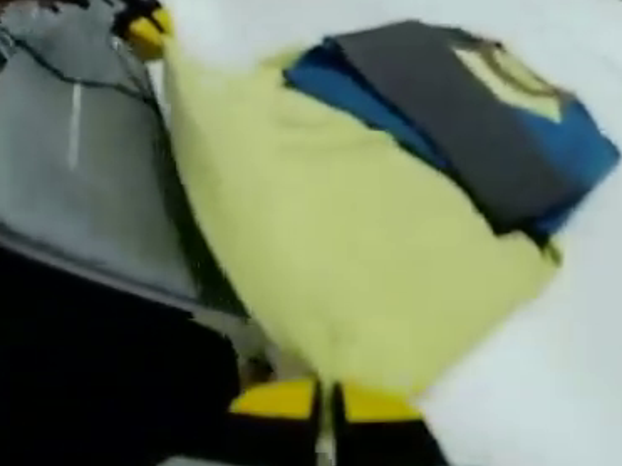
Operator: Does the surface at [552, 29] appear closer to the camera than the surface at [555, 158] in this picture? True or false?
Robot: false
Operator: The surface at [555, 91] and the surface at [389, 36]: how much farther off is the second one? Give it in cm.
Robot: 8 centimeters
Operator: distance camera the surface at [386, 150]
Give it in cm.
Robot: 26 centimeters
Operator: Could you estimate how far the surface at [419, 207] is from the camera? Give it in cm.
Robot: 23 centimeters
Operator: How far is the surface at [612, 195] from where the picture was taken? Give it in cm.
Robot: 22 centimeters
